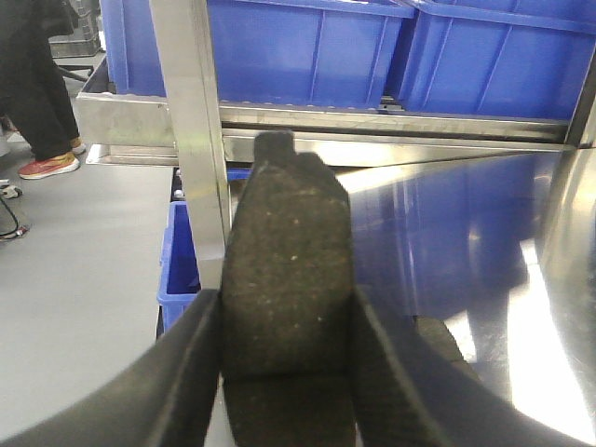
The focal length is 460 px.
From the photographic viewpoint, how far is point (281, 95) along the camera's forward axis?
0.762 m

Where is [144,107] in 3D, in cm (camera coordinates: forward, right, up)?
(63.3, -19.8, 13.1)

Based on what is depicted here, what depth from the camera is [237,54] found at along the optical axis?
71.1cm

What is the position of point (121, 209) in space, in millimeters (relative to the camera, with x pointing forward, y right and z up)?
(1971, -718, -30)

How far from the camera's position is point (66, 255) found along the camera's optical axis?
5.669 ft

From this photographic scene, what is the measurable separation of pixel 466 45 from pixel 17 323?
4.854ft

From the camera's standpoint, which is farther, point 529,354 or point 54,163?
point 54,163

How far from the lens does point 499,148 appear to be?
733 millimetres

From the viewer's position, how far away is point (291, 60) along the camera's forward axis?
0.730 metres

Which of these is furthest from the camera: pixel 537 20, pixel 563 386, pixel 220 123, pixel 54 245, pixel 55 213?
pixel 55 213

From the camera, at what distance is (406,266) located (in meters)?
0.500

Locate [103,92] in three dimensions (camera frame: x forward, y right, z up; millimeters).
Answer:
(677, -272, 162)

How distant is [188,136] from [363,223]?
0.845 ft

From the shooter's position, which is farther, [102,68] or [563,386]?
[102,68]

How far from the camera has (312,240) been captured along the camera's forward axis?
10.8 centimetres

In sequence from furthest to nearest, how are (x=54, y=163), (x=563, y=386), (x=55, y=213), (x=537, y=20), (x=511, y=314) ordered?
(x=54, y=163) > (x=55, y=213) > (x=537, y=20) > (x=511, y=314) > (x=563, y=386)

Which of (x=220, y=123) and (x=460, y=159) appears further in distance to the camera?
(x=460, y=159)

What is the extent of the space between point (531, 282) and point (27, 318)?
4.898ft

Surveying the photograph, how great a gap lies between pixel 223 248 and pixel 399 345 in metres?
0.639

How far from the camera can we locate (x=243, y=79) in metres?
0.737

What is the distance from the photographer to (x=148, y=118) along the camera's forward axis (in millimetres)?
641

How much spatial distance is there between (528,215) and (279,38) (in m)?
0.430

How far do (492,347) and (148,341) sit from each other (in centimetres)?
118.6
